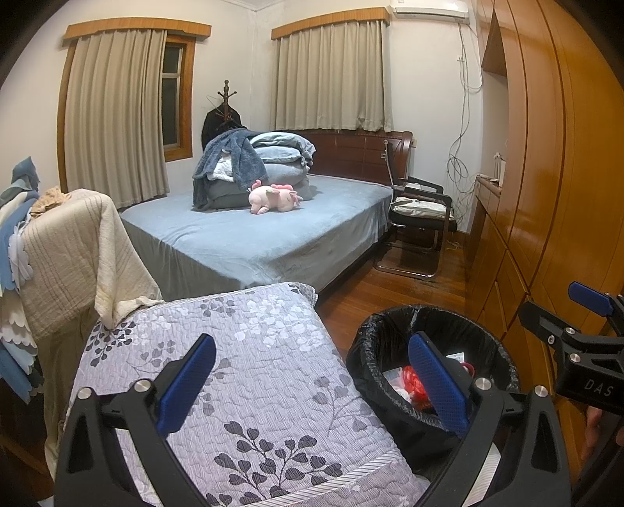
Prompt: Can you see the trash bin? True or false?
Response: true

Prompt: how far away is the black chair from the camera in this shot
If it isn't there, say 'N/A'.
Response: 1.42 meters

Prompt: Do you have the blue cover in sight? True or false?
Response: true

